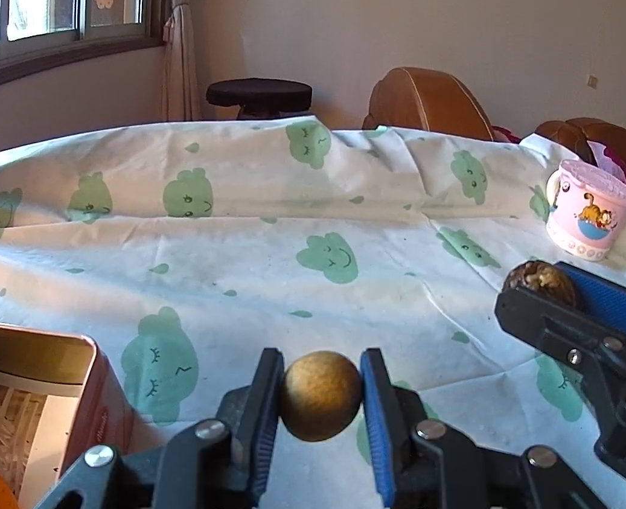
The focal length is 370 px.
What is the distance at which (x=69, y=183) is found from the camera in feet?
0.909

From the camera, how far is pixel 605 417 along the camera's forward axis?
0.214 ft

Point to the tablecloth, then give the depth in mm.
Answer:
(271, 276), 249 mm

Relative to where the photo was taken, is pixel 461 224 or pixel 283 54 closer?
pixel 461 224

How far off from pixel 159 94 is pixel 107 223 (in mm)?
2058

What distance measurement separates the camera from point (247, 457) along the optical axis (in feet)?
0.232

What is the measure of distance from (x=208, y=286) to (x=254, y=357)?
6.8 centimetres

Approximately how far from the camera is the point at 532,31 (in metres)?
1.811

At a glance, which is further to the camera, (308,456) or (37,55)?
(37,55)

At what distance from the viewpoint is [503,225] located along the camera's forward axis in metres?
0.352

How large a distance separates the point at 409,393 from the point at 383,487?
3.1 cm

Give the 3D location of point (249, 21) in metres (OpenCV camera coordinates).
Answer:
(-0.418, -1.505, 2.020)

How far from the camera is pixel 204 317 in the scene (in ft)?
0.677

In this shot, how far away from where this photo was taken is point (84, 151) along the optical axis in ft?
0.946

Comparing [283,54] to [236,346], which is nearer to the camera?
[236,346]

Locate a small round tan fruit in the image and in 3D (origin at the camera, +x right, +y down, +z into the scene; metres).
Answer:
(320, 404), at (0.002, 0.041, 0.097)

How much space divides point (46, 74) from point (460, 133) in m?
1.553

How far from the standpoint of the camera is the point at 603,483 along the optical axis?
12.1 cm

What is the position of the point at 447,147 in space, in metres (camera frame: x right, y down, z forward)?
(0.149, -0.120, 0.381)
